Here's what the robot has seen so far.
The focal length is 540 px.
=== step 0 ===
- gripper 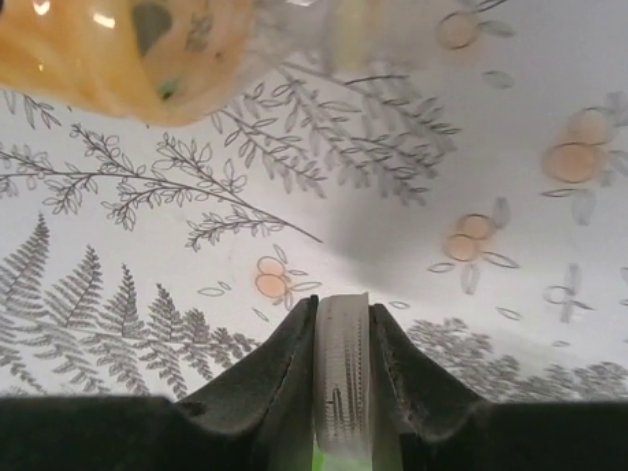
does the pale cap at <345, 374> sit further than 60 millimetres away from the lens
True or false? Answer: True.
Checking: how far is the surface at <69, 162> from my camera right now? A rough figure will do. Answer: It's 165 millimetres away.
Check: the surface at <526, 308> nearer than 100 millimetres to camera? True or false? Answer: False.
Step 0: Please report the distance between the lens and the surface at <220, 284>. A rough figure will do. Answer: Somewhere near 179 millimetres.
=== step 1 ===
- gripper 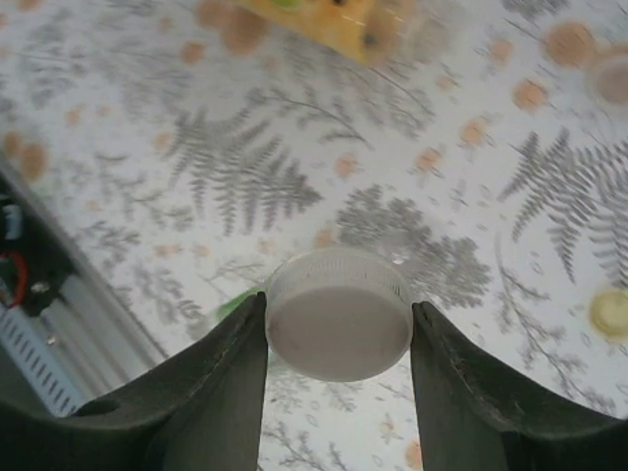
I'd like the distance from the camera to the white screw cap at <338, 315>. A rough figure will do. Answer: Depth: 134 millimetres.
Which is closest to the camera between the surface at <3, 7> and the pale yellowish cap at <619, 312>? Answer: Looks like the pale yellowish cap at <619, 312>.
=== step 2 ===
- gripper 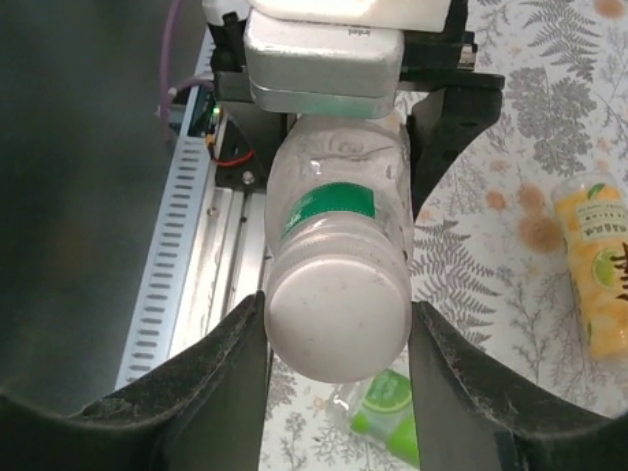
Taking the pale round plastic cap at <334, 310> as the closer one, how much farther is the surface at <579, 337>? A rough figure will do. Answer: Approximately 358 millimetres.
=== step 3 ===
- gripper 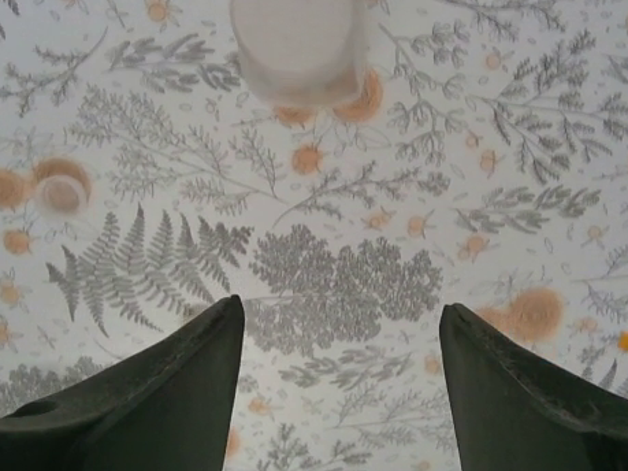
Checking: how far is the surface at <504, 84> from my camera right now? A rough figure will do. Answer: 362 millimetres, roughly.
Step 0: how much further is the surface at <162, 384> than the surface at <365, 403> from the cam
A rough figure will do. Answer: Around 94 millimetres, I think.
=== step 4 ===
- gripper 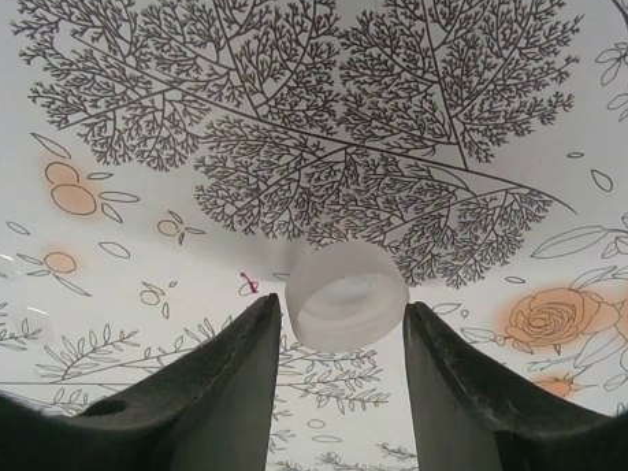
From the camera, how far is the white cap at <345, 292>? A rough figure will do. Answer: Somewhere near 141 millimetres.
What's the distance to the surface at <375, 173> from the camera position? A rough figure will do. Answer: Maybe 134 millimetres.
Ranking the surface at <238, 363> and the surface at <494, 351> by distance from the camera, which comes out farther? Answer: The surface at <494, 351>.
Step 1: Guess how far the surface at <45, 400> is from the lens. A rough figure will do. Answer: It's 522 millimetres away.
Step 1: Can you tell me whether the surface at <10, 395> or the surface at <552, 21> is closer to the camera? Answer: The surface at <552, 21> sits closer.
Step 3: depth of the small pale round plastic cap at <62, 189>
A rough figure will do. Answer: I'd estimate 389 millimetres.
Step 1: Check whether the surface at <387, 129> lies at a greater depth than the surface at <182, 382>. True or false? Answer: True.
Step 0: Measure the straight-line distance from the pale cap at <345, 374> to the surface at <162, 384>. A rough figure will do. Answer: Around 118 millimetres, point to point.
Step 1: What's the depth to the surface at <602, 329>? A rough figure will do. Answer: The depth is 314 millimetres.
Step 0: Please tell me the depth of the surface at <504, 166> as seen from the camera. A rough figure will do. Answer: It's about 133 millimetres away.
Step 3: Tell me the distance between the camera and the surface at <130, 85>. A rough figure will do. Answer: Depth: 370 millimetres.
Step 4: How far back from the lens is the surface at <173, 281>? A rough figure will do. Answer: Looks like 160 millimetres.
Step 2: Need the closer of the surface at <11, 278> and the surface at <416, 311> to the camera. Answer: Closer: the surface at <416, 311>
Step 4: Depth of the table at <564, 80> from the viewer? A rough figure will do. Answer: It's roughly 116 millimetres from the lens.
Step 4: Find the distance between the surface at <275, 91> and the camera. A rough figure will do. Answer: 122 millimetres or so.
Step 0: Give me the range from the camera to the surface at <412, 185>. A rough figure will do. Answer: Around 142 millimetres.
